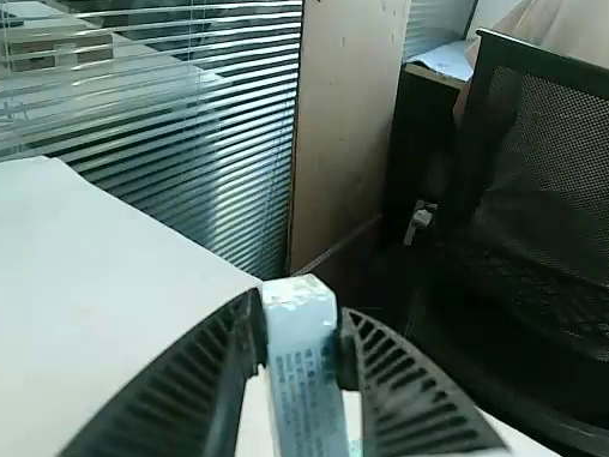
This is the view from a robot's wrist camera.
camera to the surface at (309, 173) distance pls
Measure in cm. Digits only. 128.3
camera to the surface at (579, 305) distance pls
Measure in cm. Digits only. 79.0
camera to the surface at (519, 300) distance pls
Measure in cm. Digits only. 84.8
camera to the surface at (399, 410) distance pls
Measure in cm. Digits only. 9.4
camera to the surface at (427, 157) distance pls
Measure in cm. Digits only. 173.0
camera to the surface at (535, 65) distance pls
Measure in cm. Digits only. 66.5
